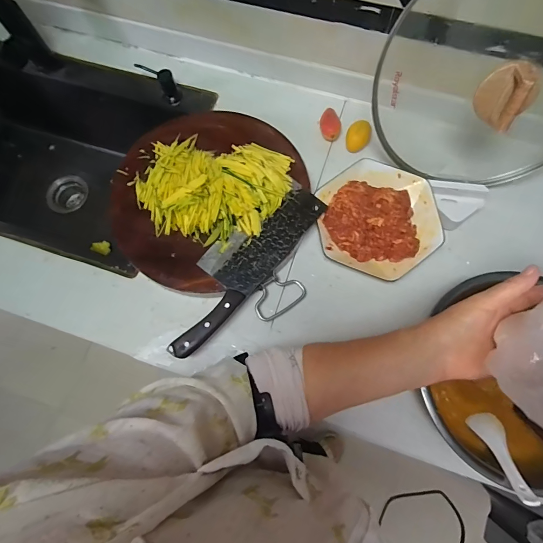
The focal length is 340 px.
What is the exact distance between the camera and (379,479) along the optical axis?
3.712 feet

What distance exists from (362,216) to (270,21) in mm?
386

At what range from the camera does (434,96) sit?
603 mm

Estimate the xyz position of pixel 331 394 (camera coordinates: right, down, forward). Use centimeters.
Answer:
(5.7, 11.9, 33.1)

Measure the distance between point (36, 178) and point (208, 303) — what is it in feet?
2.765

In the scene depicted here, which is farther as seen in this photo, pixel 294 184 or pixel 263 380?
pixel 294 184

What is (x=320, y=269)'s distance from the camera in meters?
0.574

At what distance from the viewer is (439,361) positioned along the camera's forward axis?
0.334 m

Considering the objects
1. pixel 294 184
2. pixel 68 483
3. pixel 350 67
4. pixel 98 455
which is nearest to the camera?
pixel 68 483

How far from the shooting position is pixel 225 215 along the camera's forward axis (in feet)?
1.737

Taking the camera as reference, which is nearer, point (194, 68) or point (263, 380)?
point (263, 380)

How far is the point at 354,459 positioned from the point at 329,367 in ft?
3.360

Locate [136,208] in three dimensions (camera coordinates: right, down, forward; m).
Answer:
(-0.213, -0.100, 0.545)

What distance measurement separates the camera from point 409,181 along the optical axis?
573 mm

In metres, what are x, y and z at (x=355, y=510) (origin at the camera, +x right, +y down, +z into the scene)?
(0.064, 0.180, 0.259)

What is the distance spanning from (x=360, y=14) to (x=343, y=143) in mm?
191

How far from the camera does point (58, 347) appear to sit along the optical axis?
1.214 meters

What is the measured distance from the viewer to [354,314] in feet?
1.828

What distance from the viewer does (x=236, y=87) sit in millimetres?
693

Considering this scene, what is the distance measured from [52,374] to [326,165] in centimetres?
125.8

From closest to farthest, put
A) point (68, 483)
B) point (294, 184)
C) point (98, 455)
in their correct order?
point (68, 483) < point (98, 455) < point (294, 184)

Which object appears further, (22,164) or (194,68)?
(22,164)

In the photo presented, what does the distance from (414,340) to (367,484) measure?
102.9 cm
